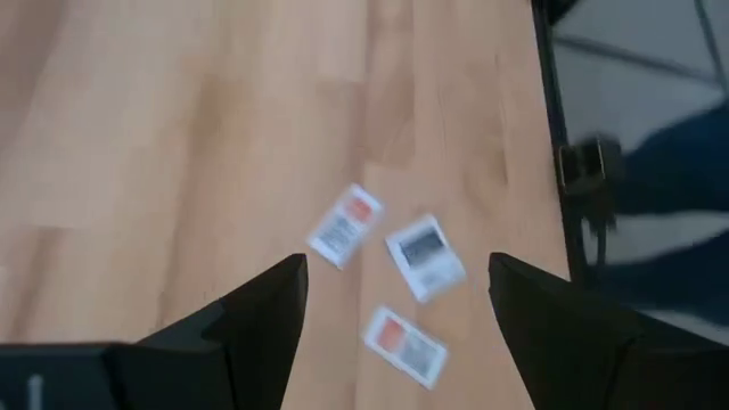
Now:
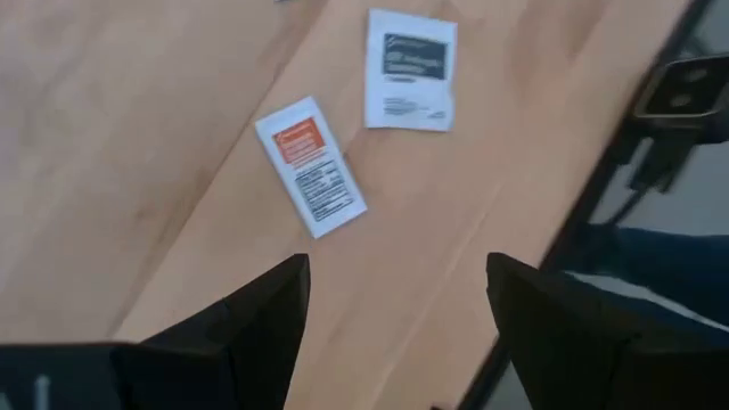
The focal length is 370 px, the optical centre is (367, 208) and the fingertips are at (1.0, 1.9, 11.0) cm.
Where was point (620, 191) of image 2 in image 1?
[590, 240]
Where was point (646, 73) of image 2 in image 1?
[553, 157]
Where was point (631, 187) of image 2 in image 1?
[594, 235]
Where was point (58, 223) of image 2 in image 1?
out of view
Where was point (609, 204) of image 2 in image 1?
[591, 250]
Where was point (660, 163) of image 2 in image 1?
[598, 214]
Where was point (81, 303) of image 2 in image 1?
out of view
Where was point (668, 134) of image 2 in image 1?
[592, 196]
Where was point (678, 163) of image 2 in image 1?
[609, 211]
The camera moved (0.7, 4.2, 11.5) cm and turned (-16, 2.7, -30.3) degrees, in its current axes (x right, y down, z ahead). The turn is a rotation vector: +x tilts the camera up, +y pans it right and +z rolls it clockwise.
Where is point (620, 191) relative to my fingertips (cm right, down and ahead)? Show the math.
In image 1: (590, 240)
Lens distortion: small
Corrected for the turn = (590, 240) rotated by (16, -2.7, 30.3) degrees = (544, 241)
Parallax in x = 544 - 620 = -76 px
Pixels from centre = 544 - 367 = 177 px
Depth = (focal length × move right - pixels from centre × move ahead) / parallax = (370 × 0.7 - 177 × 11.5) / (-76) = (259 - 2035.5) / (-76) = -1776.5 / (-76) = 23.4 cm
Right of the camera ≈ 16.2 cm
Down from the camera ≈ -1.1 cm
Offset = (right, down, depth) - fingertips = (16.2, -1.1, 23.4) - (1.0, 1.9, 11.0) = (15.2, -3.0, 12.4) cm
Between the fingers? no
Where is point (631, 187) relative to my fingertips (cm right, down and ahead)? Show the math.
In image 1: (594, 235)
Lens distortion: small
Corrected for the turn = (594, 235) rotated by (16, -2.7, 30.3) degrees = (550, 239)
Parallax in x = 550 - 631 = -81 px
Pixels from centre = 550 - 367 = 183 px
Depth = (focal length × move right - pixels from centre × move ahead) / parallax = (370 × 0.7 - 183 × 11.5) / (-81) = (259 - 2104.5) / (-81) = -1845.5 / (-81) = 22.8 cm
Right of the camera ≈ 16.5 cm
Down from the camera ≈ -1.3 cm
Offset = (right, down, depth) - fingertips = (16.5, -1.3, 22.8) - (1.0, 1.9, 11.0) = (15.5, -3.2, 11.8) cm
Between the fingers? no
